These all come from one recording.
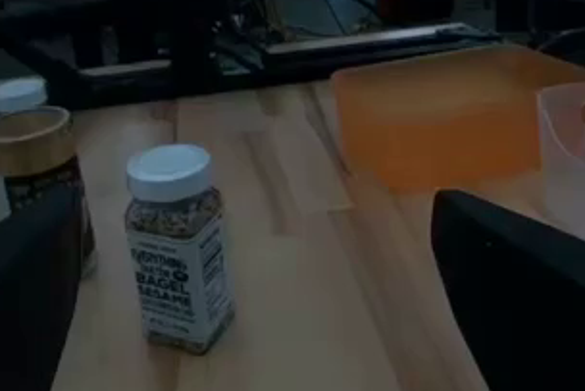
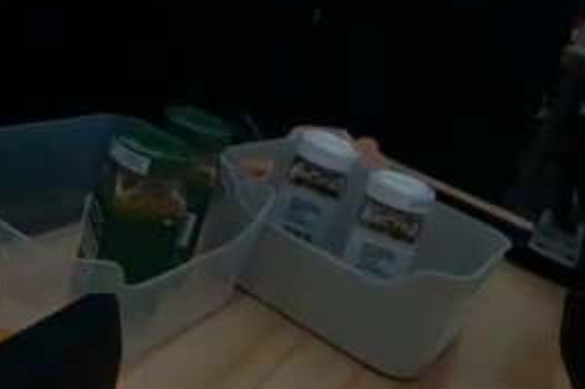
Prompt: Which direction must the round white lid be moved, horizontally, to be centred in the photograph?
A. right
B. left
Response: B

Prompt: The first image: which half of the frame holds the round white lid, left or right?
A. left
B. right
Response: A

